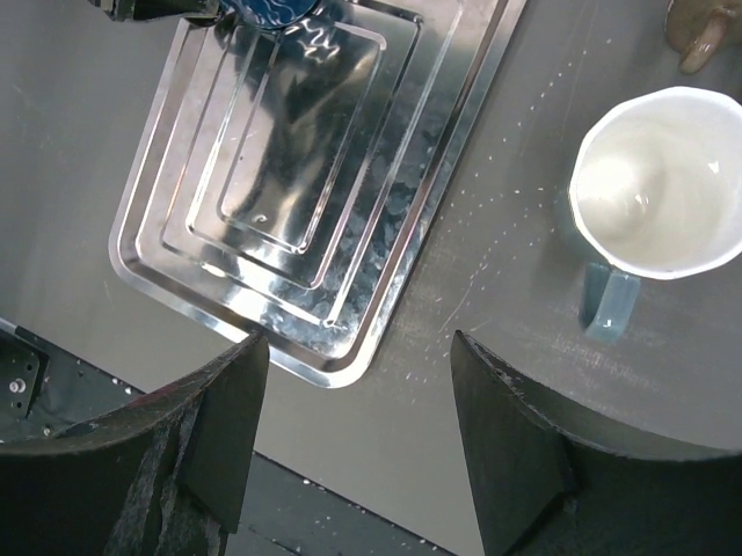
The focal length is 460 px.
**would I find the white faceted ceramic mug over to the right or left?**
right

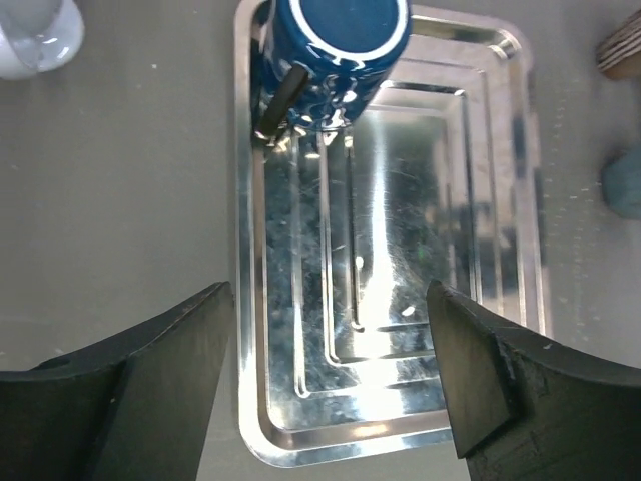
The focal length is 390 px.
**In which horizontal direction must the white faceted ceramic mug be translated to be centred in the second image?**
right

